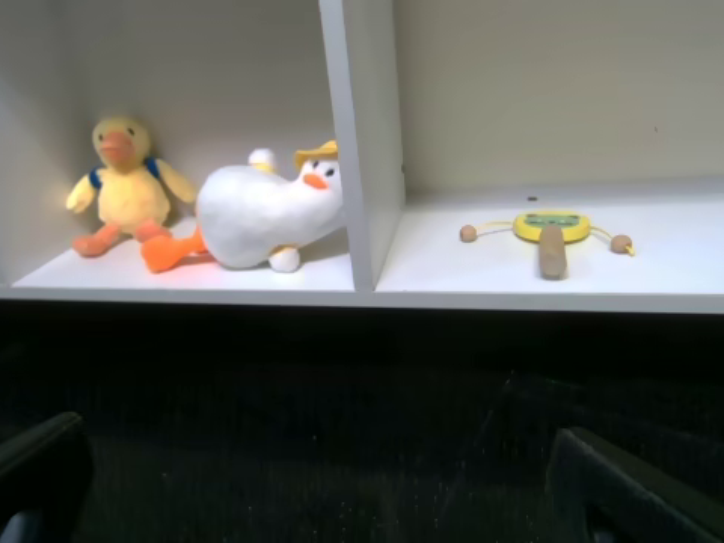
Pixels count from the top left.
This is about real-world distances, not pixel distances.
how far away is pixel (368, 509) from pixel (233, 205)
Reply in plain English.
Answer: It's about 8.5 in.
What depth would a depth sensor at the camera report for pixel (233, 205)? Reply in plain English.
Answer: Close to 13.6 in.
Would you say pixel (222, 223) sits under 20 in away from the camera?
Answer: yes
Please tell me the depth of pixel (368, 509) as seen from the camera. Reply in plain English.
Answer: Looks like 11.0 in.
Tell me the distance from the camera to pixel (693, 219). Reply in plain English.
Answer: Roughly 14.7 in.
